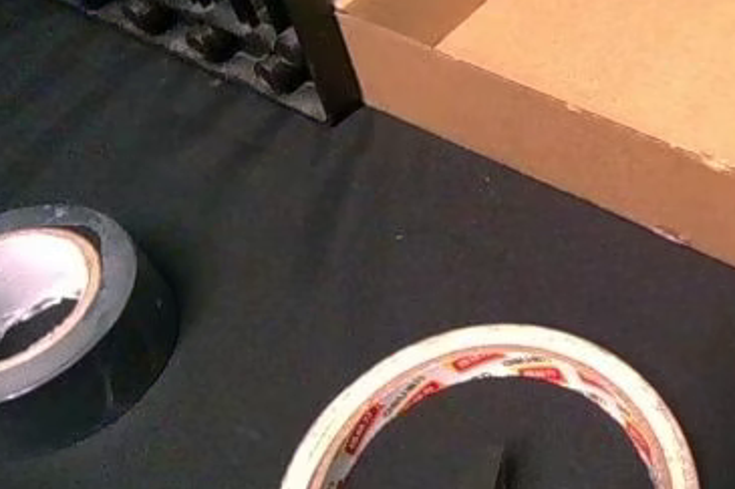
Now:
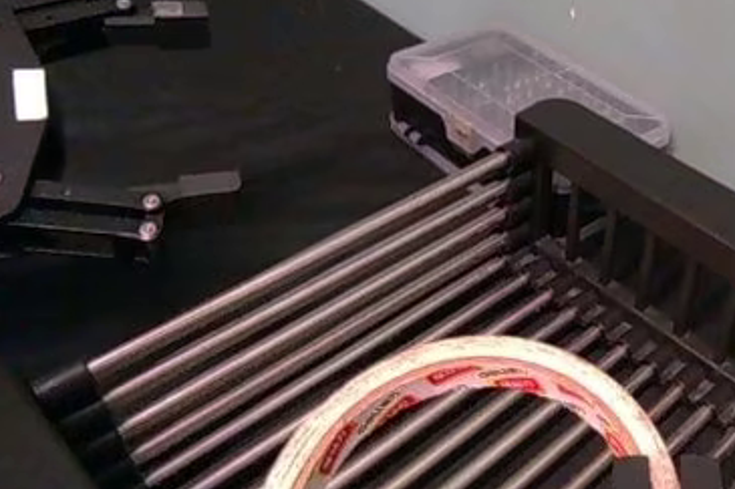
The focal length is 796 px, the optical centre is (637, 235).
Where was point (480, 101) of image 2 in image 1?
out of view
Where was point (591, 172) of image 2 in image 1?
out of view
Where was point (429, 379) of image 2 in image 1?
moved
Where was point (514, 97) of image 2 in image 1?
out of view
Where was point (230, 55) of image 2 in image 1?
out of view
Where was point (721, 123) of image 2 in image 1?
out of view
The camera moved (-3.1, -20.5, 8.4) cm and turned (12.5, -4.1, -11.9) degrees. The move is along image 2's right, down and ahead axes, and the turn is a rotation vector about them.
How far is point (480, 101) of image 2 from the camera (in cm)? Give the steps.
Match in image 1: out of view, so can't triangulate
Estimated depth ≈ 44.8 cm
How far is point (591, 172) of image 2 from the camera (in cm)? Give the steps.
Match in image 1: out of view, so can't triangulate
Estimated depth ≈ 34.8 cm
